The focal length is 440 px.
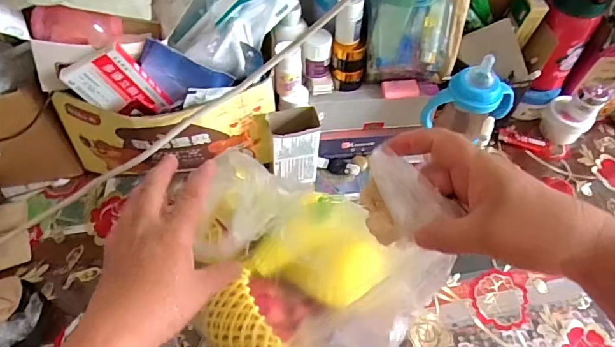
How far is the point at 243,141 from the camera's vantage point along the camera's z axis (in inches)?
22.36

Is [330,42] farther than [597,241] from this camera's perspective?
Yes

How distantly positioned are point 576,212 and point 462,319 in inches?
12.76

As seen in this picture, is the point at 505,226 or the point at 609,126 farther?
the point at 609,126

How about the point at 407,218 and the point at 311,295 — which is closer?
the point at 407,218

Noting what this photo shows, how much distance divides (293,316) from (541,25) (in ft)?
1.71

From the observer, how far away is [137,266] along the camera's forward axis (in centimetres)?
29.4

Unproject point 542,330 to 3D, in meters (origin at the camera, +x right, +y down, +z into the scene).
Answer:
(0.281, 0.188, 0.525)

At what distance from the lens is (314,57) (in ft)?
1.83

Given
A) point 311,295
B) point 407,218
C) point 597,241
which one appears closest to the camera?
point 597,241

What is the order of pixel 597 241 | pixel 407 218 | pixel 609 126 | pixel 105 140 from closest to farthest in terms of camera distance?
pixel 597 241, pixel 407 218, pixel 105 140, pixel 609 126

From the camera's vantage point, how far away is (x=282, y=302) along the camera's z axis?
0.44 m

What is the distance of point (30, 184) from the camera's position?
2.042 feet

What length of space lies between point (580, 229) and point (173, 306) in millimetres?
252

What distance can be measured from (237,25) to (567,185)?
528 millimetres

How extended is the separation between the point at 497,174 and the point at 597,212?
5.6 centimetres

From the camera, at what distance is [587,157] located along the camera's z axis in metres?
0.69

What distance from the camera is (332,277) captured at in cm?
43.9

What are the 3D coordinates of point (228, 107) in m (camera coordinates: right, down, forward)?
(-0.092, -0.077, 0.511)

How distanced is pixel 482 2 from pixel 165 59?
424 mm

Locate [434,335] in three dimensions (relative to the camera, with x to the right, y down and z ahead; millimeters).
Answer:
(151, 192, 520)

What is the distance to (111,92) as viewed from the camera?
1.551 feet

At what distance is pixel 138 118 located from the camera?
48.8 cm
